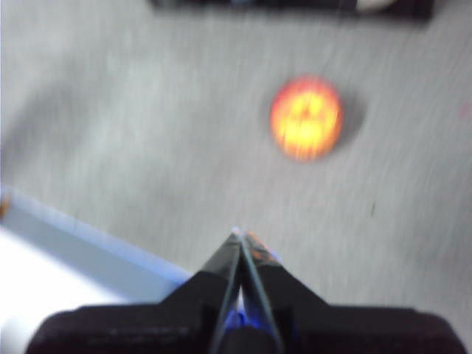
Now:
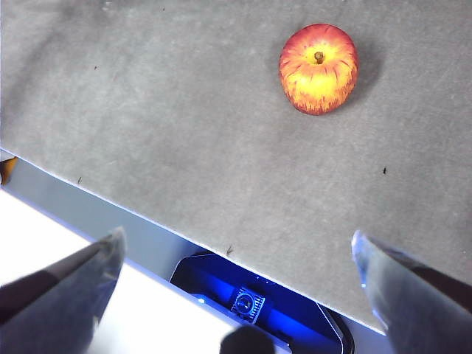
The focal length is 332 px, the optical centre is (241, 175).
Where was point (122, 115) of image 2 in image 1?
[120, 158]
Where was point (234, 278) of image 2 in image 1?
hidden
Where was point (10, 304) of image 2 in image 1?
on the gripper
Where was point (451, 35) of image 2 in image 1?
[427, 86]
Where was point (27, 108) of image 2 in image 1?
[27, 152]
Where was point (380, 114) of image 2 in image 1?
[366, 157]
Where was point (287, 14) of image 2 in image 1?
[278, 67]
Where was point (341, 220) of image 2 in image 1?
[334, 259]
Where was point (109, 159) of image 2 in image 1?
[106, 201]
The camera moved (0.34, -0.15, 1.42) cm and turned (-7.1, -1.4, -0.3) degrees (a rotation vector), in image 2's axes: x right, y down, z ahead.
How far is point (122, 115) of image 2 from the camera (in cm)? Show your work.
In image 1: (120, 158)
Lens distortion: small
Corrected for the turn = (120, 158) rotated by (7.1, 1.4, 0.3) degrees = (128, 116)
Shift in x = 128 − 122 = 6 px, too small to triangulate
Depth ≈ 42.2 cm
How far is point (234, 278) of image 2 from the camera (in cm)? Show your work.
In image 1: hidden, so can't triangulate
Depth ≈ 96.3 cm
